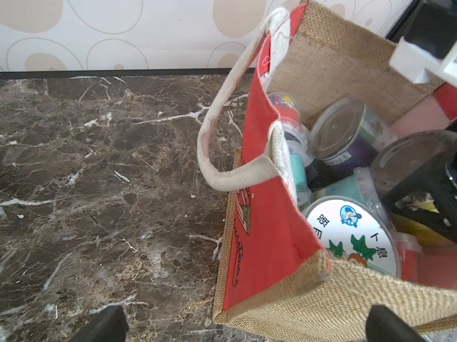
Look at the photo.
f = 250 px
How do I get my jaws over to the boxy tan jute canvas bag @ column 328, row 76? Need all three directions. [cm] 9.7 cm to the right, 5.8 cm up, 24.8 cm forward.
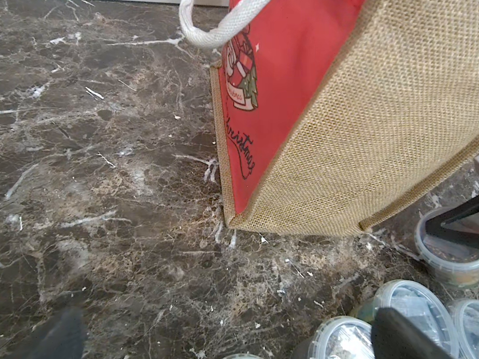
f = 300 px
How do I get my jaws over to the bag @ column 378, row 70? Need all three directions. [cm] 9.3 cm to the right, 5.0 cm up, 12.2 cm forward.
